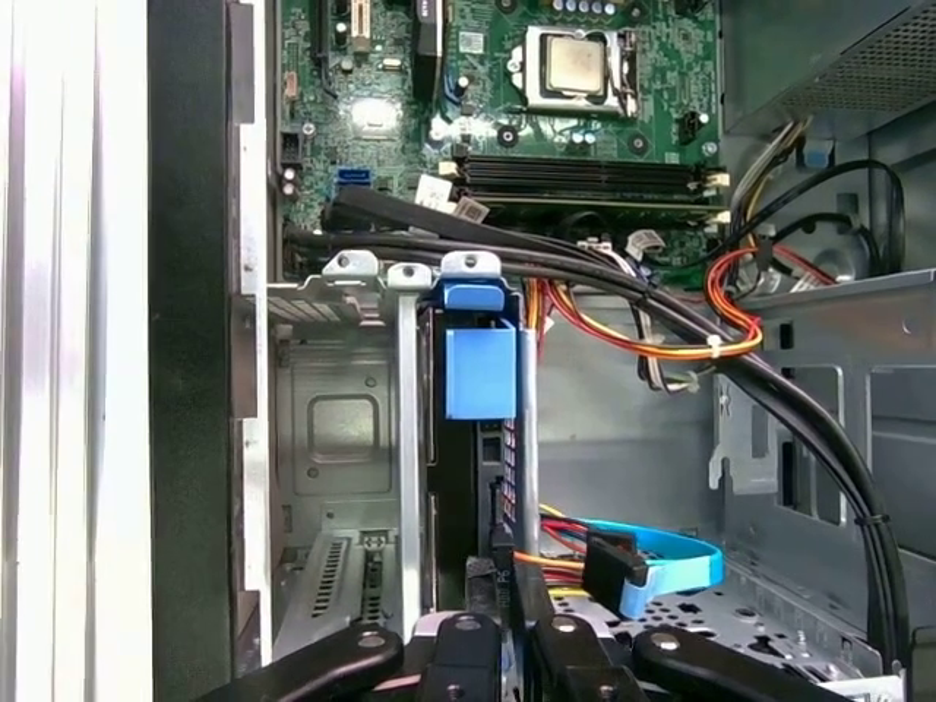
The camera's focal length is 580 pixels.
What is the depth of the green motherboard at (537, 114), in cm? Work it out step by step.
True size ~ 24.5 cm
Edge pixels: (280, 114), (717, 114)
Size in pixels = 717 - 280 = 437 px
Depth = focal length * true size / size in pixels = 580 * 24.5 / 437 = 32.5 cm
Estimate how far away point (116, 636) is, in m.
0.299
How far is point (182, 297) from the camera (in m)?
0.140
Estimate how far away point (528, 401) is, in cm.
17.9
